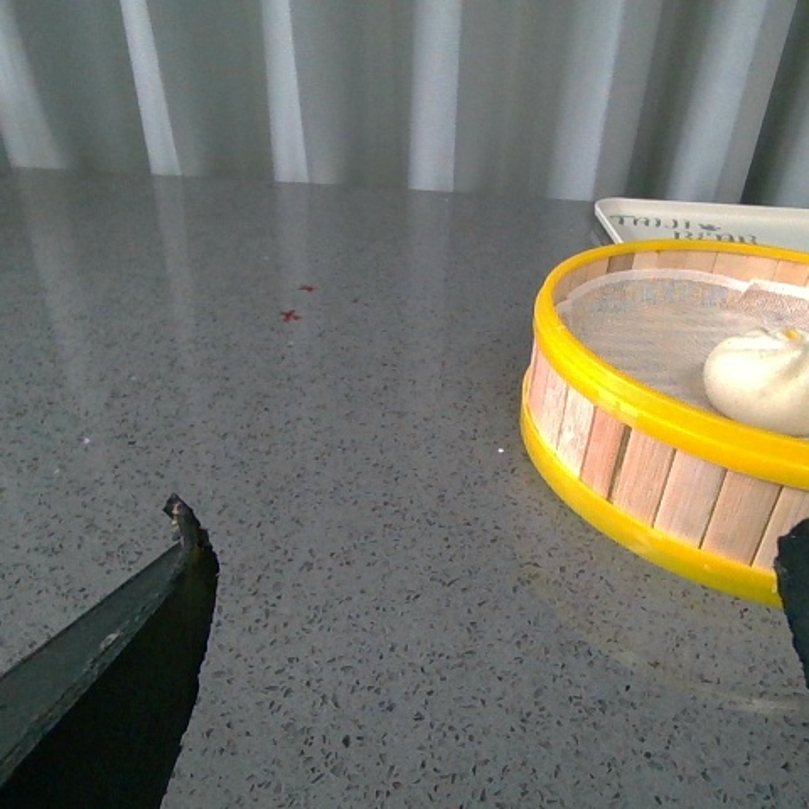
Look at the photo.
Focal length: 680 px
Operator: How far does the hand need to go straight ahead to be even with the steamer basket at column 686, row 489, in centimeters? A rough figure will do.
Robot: Still 12 centimeters.
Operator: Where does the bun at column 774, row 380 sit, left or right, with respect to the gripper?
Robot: From what I can see, right.
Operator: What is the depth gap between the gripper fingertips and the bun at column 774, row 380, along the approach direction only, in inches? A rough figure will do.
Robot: 7 inches.
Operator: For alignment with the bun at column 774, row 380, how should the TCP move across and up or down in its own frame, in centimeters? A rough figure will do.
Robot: Shift 13 centimeters right and 6 centimeters down.
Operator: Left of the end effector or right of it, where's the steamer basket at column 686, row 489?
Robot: I'm going with right.
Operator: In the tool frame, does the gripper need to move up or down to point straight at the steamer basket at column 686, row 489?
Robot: The gripper should go down.
